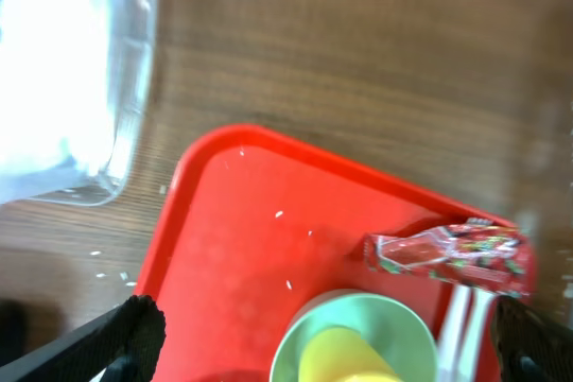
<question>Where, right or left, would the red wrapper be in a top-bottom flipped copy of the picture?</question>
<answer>right</answer>
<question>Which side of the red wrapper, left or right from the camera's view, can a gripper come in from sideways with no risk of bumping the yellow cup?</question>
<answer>right</answer>
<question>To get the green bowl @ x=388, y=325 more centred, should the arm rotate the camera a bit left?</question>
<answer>no</answer>
